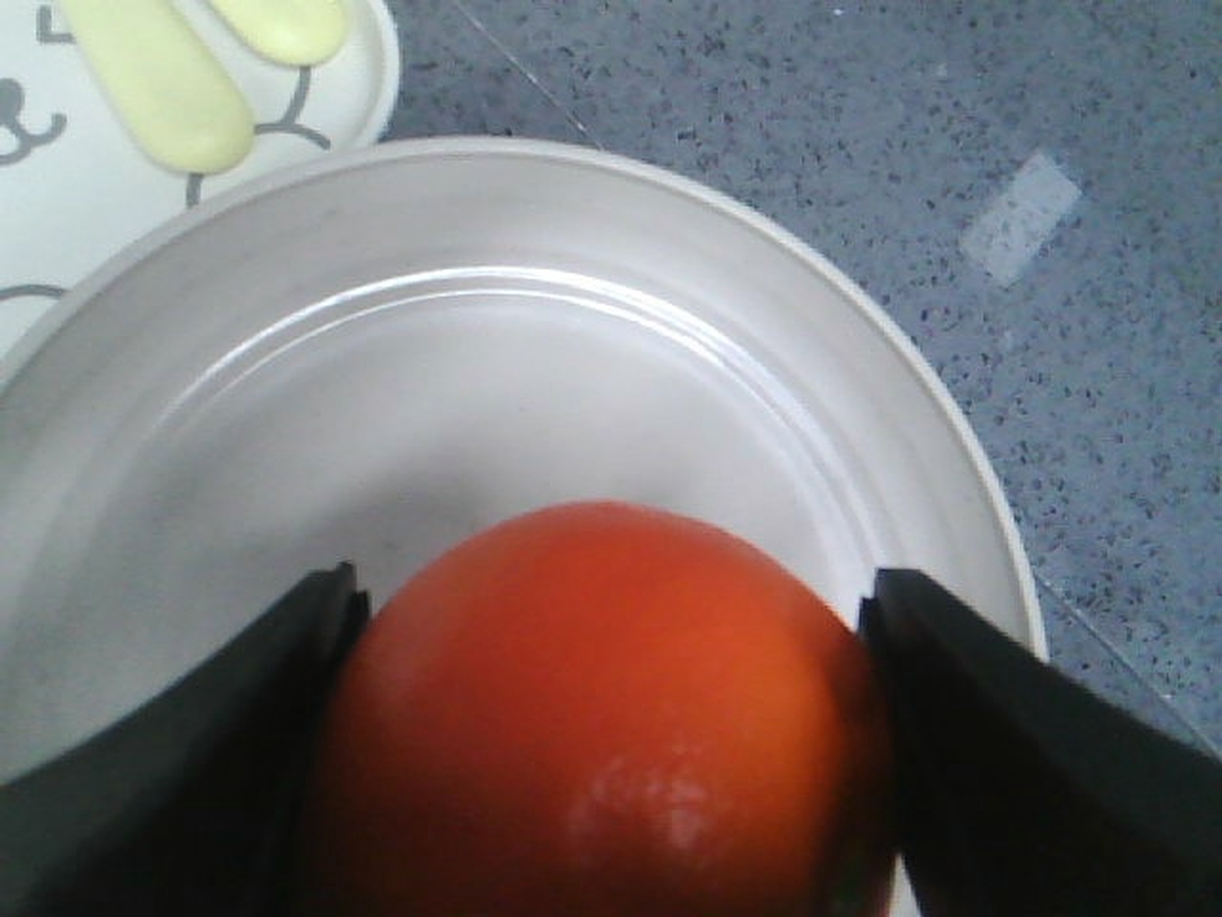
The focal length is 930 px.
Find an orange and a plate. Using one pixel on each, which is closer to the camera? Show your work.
Orange: pixel (600, 715), depth: about 8.6 cm
Plate: pixel (83, 191), depth: about 17.7 cm
Compare the depths: 8.6 < 17.7
Closer to the camera: orange
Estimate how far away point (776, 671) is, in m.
0.094
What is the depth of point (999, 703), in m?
0.085
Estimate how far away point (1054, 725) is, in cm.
8.0
